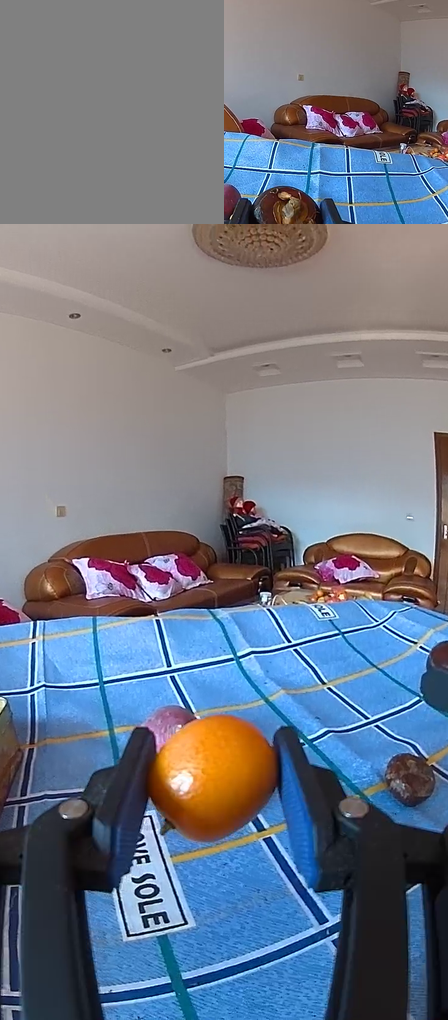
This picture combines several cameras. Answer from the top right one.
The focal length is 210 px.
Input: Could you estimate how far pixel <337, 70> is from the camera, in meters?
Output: 3.461
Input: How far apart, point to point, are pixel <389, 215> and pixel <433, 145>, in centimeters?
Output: 302.4
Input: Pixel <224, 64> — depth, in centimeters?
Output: 232.4
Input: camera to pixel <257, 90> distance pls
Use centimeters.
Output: 264.2
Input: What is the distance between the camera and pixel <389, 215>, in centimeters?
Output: 29.6
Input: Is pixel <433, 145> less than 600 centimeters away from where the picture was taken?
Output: Yes.
